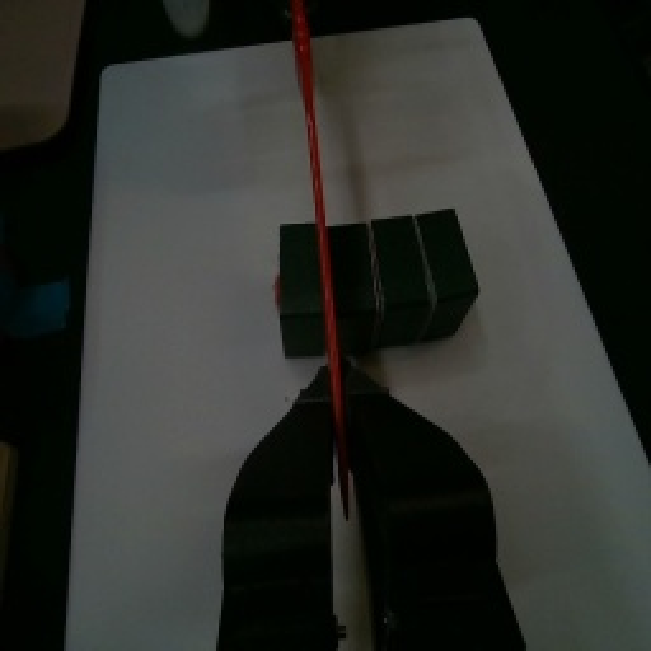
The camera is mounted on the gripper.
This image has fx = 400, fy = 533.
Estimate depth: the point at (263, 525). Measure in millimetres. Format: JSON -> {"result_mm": 70}
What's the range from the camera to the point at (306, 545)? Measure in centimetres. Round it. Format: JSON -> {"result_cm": 7}
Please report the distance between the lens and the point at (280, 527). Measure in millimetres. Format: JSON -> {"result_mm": 70}
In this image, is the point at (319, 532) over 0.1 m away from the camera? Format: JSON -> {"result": false}
